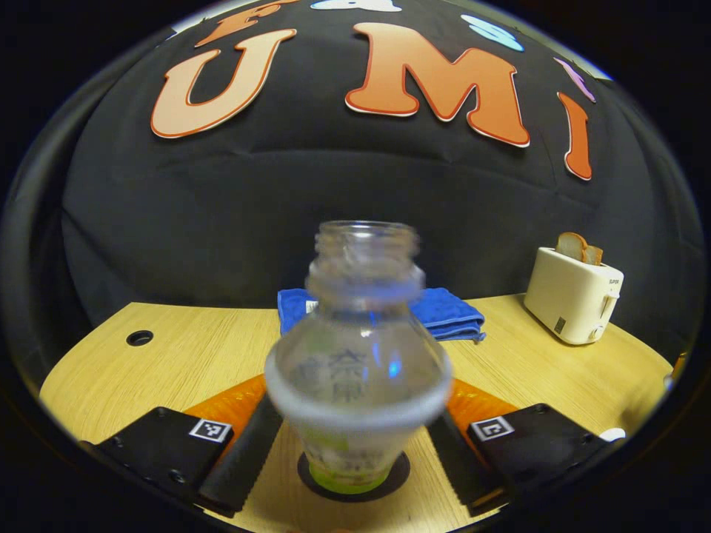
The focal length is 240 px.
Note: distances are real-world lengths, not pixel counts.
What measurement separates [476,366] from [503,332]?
0.133 m

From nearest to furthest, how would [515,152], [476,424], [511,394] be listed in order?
[476,424], [511,394], [515,152]

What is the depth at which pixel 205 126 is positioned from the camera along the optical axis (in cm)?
27.5

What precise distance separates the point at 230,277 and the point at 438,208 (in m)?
0.394

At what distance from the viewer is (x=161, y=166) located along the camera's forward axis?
0.933 feet

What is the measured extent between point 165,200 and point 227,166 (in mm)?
142

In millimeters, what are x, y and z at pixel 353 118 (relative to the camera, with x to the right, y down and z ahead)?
(-1, -265, 306)

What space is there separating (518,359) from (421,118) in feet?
1.472

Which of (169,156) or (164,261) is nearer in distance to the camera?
(169,156)

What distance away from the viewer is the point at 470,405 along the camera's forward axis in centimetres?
8.7

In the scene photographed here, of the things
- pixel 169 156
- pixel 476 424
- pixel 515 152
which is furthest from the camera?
pixel 515 152

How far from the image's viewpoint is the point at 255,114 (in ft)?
0.931

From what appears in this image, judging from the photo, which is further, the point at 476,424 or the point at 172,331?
the point at 172,331

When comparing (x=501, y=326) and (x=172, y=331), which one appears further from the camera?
(x=501, y=326)

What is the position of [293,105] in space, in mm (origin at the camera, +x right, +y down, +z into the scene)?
(-95, -293, 286)

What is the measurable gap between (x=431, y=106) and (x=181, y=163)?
0.442 meters

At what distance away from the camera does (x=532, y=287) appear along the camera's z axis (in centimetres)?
42.3

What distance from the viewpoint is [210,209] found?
336 mm

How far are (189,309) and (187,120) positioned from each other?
423 millimetres

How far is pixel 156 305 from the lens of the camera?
1.249ft

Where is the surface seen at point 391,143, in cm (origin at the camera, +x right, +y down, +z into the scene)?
(5.9, -22.2, 33.0)

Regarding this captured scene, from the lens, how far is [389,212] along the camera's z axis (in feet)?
1.240

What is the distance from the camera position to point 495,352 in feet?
0.939
